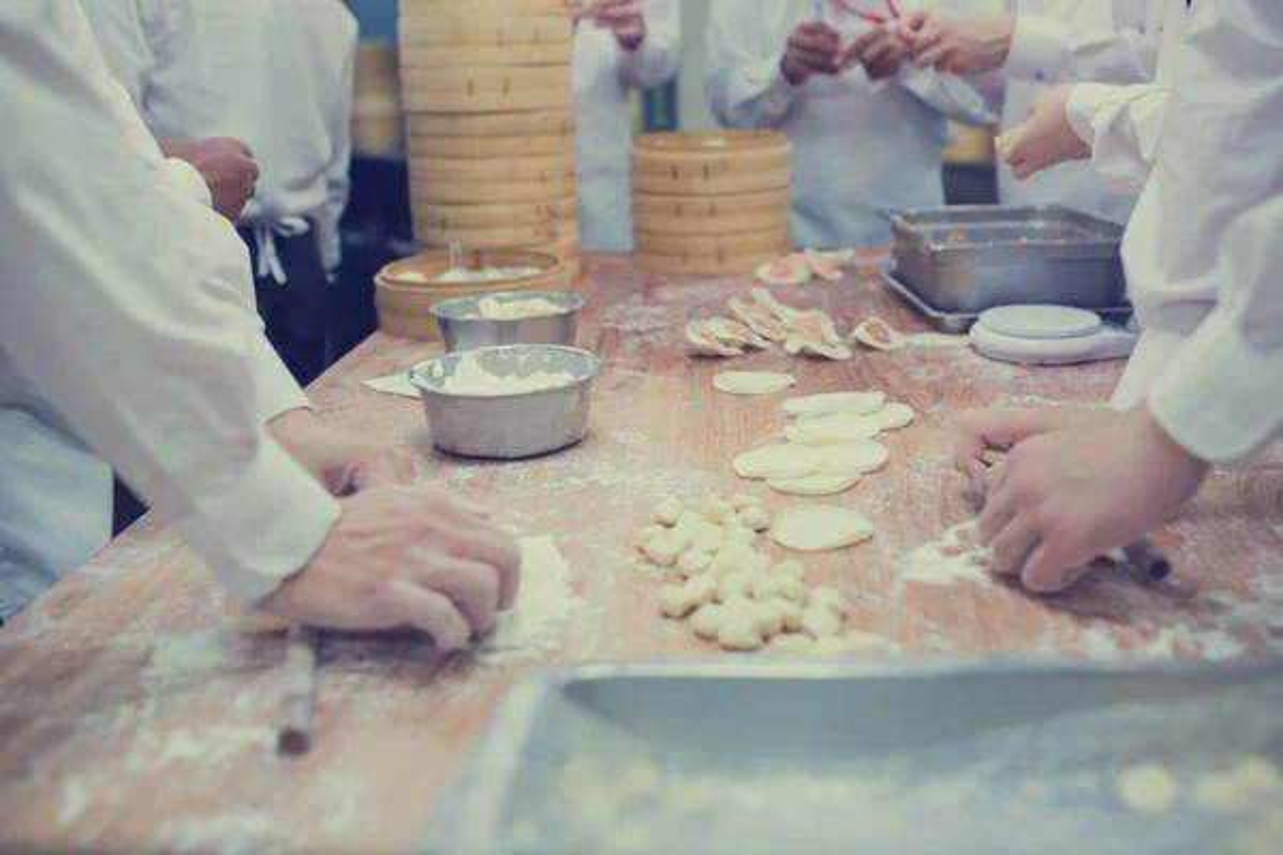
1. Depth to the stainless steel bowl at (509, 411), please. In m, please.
1.86
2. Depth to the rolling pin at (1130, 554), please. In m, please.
1.61
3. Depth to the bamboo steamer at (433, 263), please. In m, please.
2.48
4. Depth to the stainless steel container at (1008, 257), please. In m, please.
2.26
